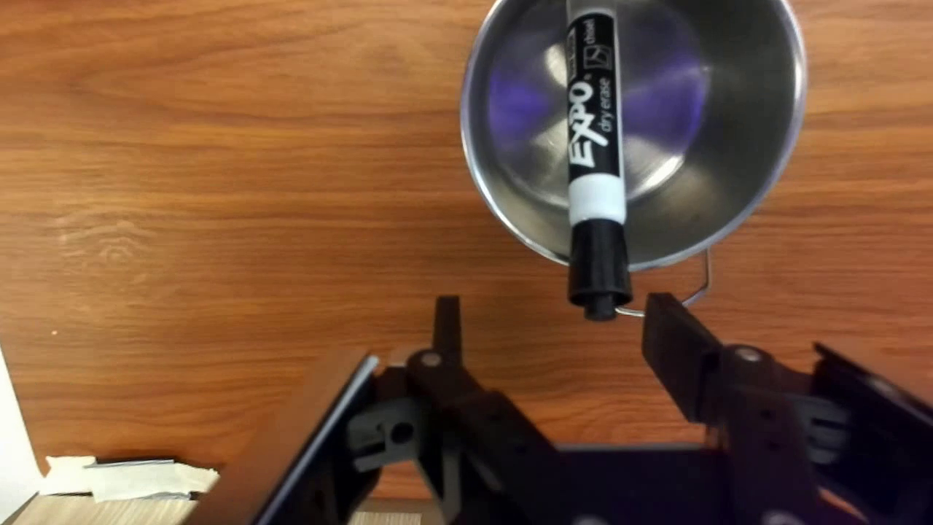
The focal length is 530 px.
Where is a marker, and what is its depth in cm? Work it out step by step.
Location: (598, 279)
Opposite edges: (568, 160), (622, 160)
Span in pixels = 622 - 568 = 54 px
Real span ≈ 1.4 cm
Distance from the camera = focal length × real span / span in pixels = 530 × 1.4 / 54 = 13.7 cm
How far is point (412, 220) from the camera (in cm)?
24.0
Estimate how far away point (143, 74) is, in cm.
22.7
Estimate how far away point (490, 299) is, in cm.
25.0
